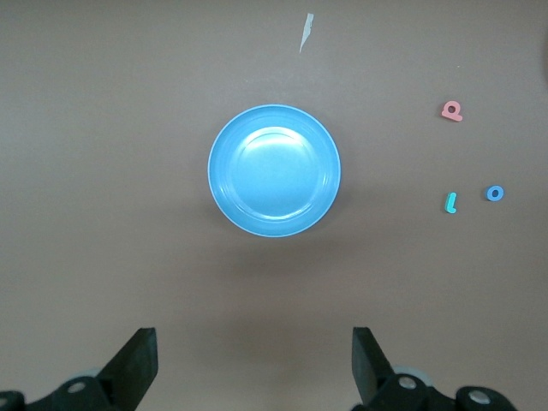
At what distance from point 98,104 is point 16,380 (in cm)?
52.4

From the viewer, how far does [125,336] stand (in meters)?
0.579

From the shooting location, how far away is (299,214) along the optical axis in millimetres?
517

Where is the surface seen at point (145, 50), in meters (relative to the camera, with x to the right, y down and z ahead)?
(-0.193, -0.235, 0.486)

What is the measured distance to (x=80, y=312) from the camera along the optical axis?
572mm

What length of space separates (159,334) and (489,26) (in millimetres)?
706

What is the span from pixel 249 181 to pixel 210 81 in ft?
0.521

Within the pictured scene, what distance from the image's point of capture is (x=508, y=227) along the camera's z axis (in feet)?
1.724

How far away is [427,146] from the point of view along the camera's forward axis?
504mm

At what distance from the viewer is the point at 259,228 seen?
1.691 ft

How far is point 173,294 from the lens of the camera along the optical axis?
0.561 m

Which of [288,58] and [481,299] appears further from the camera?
[481,299]

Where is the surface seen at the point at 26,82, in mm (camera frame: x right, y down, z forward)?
(-380, -192, 500)

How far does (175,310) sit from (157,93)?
1.163 feet

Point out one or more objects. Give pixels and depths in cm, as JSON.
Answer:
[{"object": "blue plate", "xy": [274, 170], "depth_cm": 51.2}]

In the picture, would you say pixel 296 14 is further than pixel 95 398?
Yes

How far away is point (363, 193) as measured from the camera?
0.520m

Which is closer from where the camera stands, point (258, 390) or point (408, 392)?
point (408, 392)
